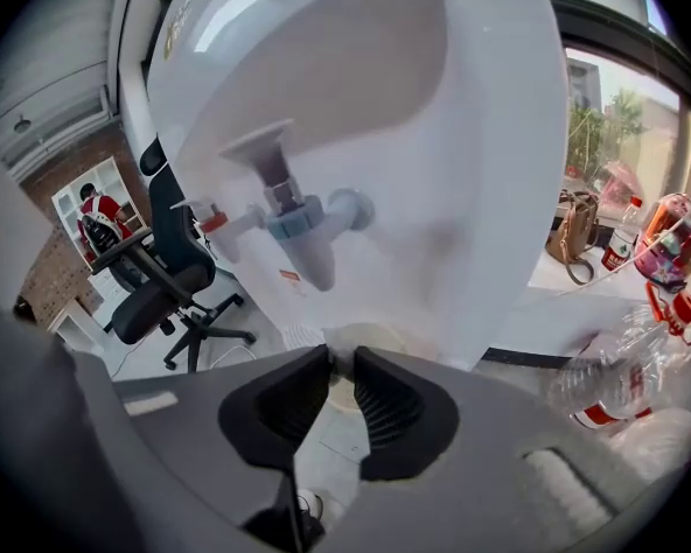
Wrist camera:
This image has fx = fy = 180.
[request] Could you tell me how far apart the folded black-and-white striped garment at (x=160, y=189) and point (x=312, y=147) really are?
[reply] not found
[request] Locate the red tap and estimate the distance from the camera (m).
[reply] (x=215, y=219), 0.121 m
